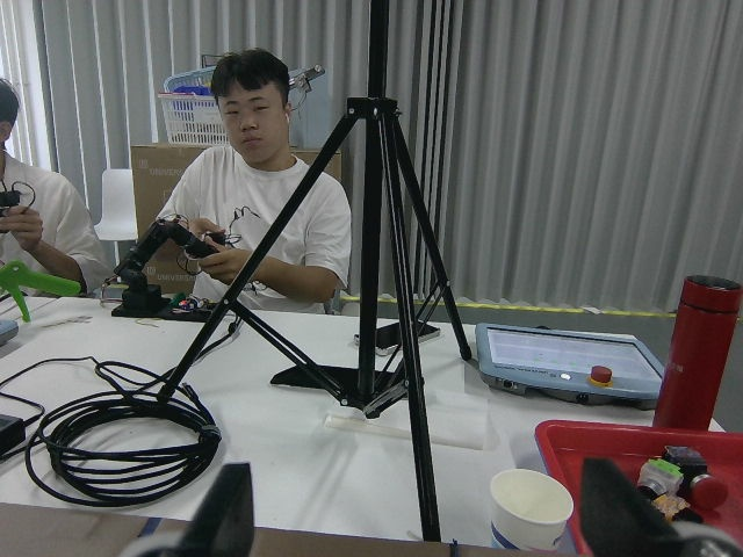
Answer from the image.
1. Left or right: which way must the jaws travel to line up with the cup at pixel (529,504)?
A. right
B. left
A
2. I need the approach-axis distance from the fingertips to the cup at pixel (529,504).
A. 577 millimeters
B. 297 millimeters
C. 1120 millimeters
B
3. Is the cup at pixel (529,504) higher or lower than the gripper's aim point in the wrist camera, and by what distance?
A. 175 millimeters down
B. 175 millimeters up
A
